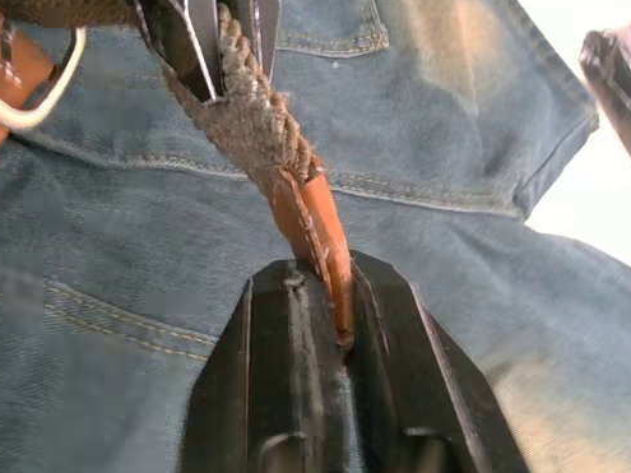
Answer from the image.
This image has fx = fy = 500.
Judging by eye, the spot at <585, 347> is 33.5cm from the camera.
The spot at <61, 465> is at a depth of 15.1cm.
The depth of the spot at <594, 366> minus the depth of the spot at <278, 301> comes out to 26.1cm.
